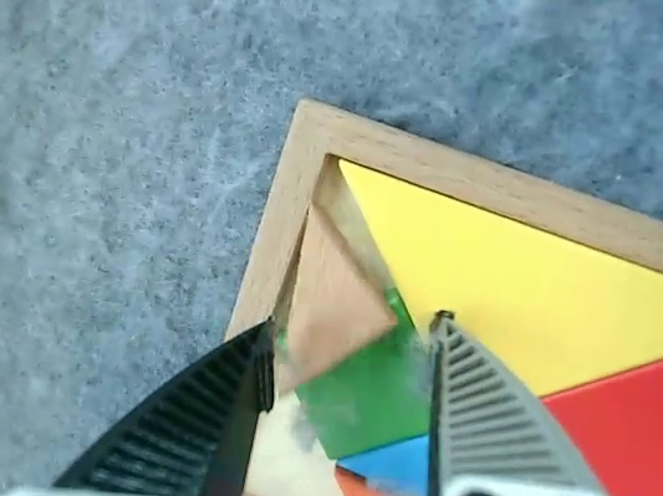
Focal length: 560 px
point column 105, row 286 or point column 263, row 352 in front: Point column 263, row 352.
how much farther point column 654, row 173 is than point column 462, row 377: 20 mm.
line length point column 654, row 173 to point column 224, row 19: 104 mm.
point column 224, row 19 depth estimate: 135 mm.
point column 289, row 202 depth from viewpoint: 134 mm.
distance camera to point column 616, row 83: 122 mm.
